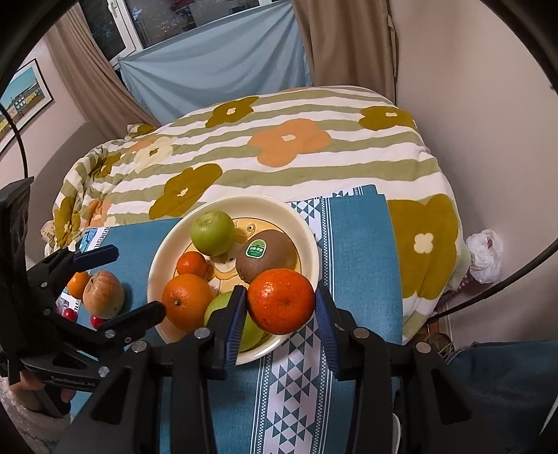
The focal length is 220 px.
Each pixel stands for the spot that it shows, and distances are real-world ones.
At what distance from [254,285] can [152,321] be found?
0.262 ft

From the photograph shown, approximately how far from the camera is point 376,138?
590 mm

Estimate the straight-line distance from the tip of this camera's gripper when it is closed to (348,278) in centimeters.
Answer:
10.6

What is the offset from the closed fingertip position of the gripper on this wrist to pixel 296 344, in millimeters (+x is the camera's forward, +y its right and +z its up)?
(60, 16, -65)

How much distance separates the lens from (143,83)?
1026 mm

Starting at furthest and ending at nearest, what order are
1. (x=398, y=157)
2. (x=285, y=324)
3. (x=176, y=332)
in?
(x=398, y=157) > (x=176, y=332) > (x=285, y=324)

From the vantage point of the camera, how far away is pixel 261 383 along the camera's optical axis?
173 mm

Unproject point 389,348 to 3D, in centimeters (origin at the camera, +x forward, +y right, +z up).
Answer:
(6.8, 4.3, -4.3)

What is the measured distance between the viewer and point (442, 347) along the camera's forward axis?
1.583 ft

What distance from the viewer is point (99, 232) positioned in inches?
14.97

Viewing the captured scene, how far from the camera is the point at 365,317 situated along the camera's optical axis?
183mm

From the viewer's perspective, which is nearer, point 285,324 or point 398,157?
point 285,324

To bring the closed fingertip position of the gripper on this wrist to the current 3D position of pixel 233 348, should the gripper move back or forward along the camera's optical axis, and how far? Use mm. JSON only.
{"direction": "back", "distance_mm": 53}

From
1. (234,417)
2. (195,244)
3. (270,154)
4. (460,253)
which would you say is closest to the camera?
(234,417)

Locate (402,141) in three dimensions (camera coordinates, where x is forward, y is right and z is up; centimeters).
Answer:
(53.4, 38.4, 30.2)

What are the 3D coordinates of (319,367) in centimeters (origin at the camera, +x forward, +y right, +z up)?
(17.1, 3.8, -12.0)

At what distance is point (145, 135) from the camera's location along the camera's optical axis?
3.636 feet

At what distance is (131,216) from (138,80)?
3.990 ft

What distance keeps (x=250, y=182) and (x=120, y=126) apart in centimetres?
157.9

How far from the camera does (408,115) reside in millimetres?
637

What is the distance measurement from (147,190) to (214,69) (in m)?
0.971

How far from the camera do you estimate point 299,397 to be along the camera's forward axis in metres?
0.159

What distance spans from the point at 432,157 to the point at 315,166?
0.367 meters

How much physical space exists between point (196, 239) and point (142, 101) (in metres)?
1.715

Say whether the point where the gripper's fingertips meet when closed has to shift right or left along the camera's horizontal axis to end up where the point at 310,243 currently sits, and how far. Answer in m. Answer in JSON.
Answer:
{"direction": "right", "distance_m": 0.030}

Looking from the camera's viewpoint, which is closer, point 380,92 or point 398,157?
point 398,157

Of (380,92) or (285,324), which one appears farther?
(380,92)
